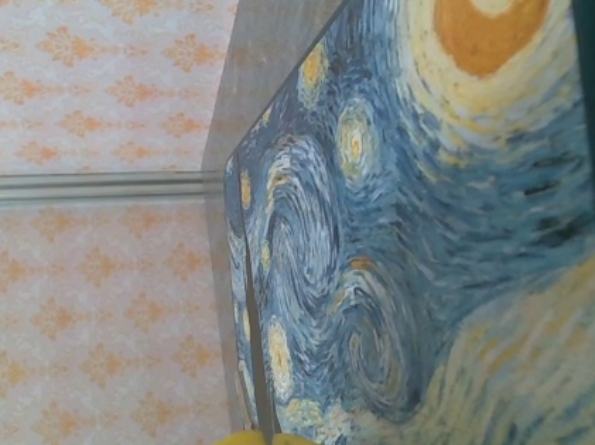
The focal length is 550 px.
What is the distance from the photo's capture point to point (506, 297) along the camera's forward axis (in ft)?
0.220

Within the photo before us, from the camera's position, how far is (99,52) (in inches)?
22.61

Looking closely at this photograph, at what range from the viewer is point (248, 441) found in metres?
0.085

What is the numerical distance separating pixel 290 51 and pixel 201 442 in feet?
1.805

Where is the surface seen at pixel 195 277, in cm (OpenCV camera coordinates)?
(-15.1, 8.2, 81.1)

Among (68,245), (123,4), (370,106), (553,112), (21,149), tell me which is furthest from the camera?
(68,245)

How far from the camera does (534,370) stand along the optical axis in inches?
2.49

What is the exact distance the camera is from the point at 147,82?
631mm

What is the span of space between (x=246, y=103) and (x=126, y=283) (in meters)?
0.392

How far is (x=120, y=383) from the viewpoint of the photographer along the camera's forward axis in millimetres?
726

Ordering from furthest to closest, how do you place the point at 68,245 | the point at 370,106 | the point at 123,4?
the point at 68,245 → the point at 123,4 → the point at 370,106

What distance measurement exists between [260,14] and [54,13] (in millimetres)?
213

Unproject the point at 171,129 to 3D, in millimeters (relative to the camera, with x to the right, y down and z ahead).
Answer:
(-166, -122, 728)

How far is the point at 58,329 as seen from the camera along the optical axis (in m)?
0.733

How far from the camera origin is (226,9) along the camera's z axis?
1.784 ft

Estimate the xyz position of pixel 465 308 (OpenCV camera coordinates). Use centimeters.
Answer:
(2.3, 1.2, 7.4)

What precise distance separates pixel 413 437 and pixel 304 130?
0.070 m

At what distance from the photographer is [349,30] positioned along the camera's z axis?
0.340ft

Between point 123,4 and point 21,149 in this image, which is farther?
point 21,149

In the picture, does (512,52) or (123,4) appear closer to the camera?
(512,52)

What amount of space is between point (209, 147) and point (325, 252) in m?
0.625

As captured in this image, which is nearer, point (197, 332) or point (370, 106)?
point (370, 106)
